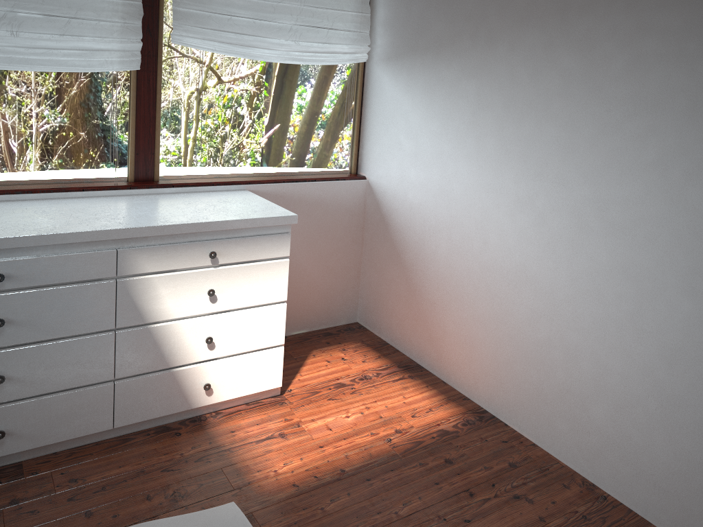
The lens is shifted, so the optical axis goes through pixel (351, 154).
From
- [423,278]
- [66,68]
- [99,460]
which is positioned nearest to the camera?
[99,460]

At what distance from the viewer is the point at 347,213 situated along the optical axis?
3588 millimetres

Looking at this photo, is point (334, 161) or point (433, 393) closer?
point (433, 393)

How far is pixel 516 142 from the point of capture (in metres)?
2.66

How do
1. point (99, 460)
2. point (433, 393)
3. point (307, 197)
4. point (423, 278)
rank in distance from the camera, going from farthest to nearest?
point (307, 197), point (423, 278), point (433, 393), point (99, 460)

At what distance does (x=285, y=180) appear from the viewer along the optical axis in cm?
335

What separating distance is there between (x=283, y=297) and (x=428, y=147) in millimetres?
1084

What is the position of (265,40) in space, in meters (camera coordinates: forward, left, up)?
(3.16, 0.45, 0.61)

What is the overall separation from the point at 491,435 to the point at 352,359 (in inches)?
34.3

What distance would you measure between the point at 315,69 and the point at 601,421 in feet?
7.36

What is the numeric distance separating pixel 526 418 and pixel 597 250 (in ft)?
2.84

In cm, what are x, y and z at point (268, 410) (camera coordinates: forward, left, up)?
(270, 37, -115)

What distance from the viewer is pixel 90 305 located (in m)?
2.27

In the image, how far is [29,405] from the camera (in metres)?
2.21

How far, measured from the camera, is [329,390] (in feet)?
9.57

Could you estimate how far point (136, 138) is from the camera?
117 inches

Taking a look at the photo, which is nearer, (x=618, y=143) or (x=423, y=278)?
(x=618, y=143)

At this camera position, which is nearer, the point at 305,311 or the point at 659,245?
the point at 659,245

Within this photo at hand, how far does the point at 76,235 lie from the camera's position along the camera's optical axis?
221 cm

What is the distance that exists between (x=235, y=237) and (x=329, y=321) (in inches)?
50.7

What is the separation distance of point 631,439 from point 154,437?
6.11ft

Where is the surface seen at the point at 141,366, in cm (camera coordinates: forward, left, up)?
(242, 85, -85)

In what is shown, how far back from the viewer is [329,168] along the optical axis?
3.62m
